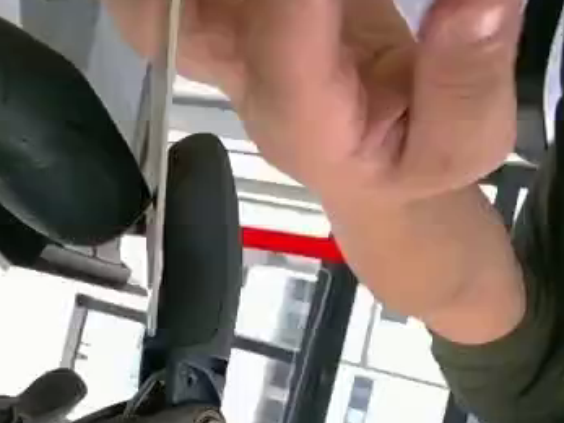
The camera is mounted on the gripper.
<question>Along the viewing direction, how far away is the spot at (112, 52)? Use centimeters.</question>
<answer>~123.0cm</answer>
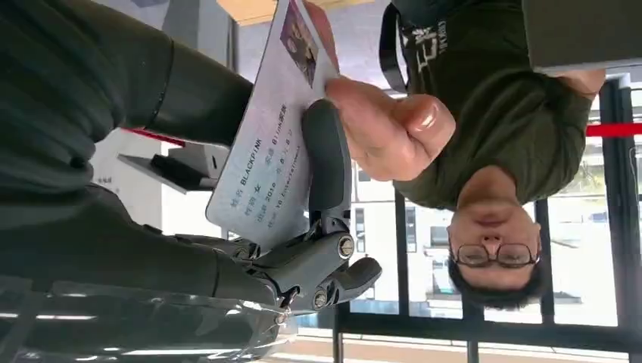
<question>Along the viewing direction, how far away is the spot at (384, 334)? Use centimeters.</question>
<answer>~295.9cm</answer>
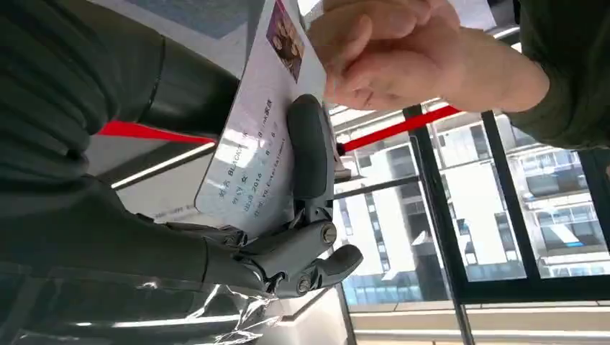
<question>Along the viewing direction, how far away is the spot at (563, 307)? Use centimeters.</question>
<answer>~256.2cm</answer>
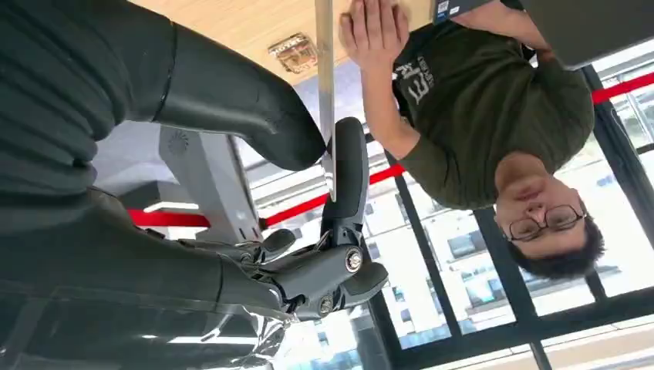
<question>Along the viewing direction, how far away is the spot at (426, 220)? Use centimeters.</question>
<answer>~308.8cm</answer>
